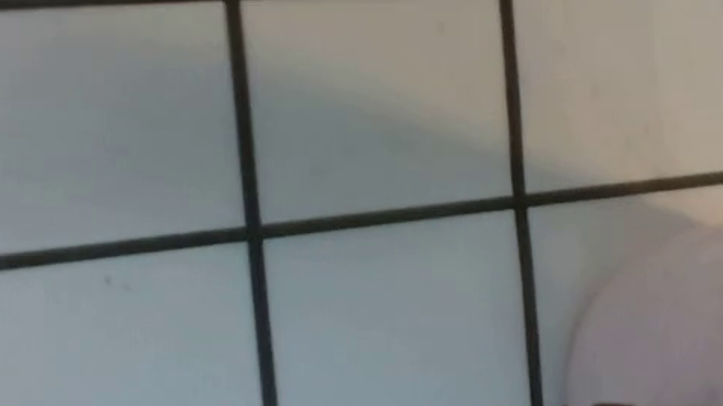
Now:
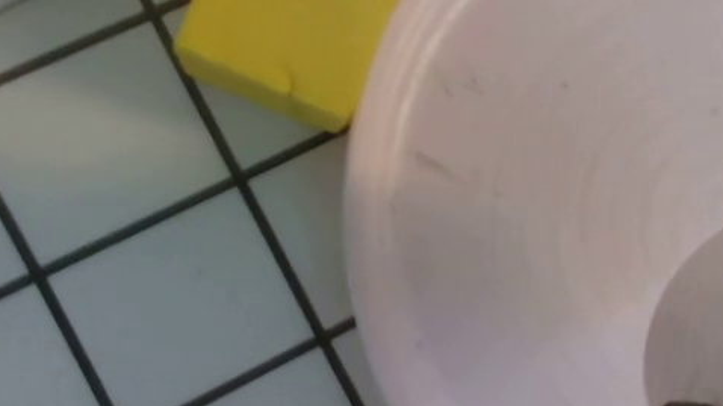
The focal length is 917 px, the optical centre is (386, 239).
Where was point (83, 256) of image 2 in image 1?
out of view
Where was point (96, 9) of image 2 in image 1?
out of view
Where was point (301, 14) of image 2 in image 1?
out of view
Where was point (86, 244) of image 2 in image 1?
out of view
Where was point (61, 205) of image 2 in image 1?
out of view
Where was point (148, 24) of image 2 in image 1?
out of view
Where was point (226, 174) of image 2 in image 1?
out of view
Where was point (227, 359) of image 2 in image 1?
out of view
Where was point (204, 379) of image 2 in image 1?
out of view
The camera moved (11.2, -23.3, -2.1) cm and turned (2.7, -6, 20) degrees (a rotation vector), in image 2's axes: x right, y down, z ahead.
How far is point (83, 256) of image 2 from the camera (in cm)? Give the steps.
Match in image 1: out of view, so can't triangulate
Estimated depth ≈ 23.3 cm
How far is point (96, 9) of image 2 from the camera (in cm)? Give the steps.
Match in image 1: out of view, so can't triangulate
Estimated depth ≈ 24.0 cm
